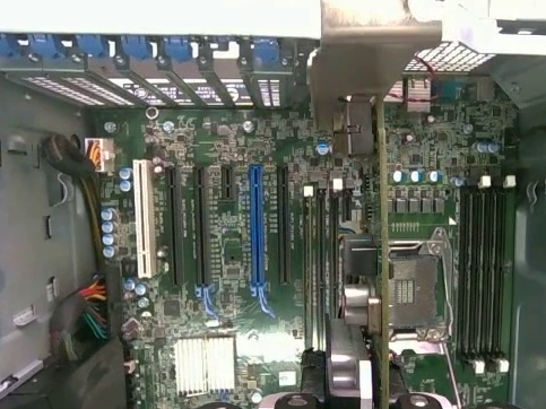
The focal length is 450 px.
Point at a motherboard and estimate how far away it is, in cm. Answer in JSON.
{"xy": [214, 235], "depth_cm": 33.8}
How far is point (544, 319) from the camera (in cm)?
32.2
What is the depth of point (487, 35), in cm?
20.8
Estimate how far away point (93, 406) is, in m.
0.269
